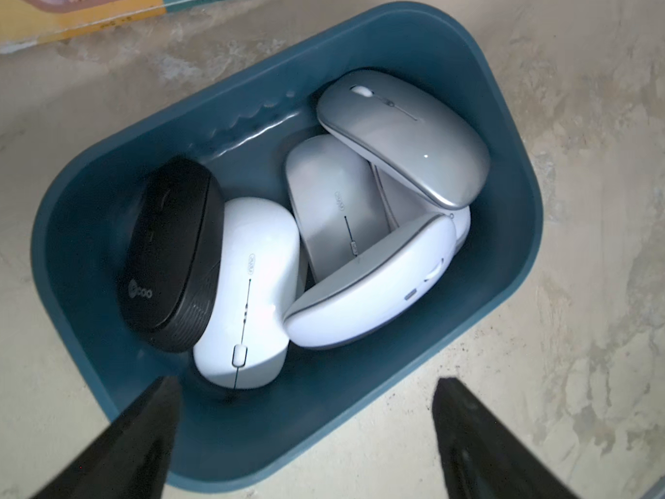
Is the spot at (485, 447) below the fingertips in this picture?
Yes

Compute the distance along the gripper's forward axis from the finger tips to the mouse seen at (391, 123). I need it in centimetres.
12.2 cm

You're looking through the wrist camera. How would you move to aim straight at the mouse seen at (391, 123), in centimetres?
Right by 4.6 cm, then up by 4.5 cm

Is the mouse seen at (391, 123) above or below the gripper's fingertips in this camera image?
Above

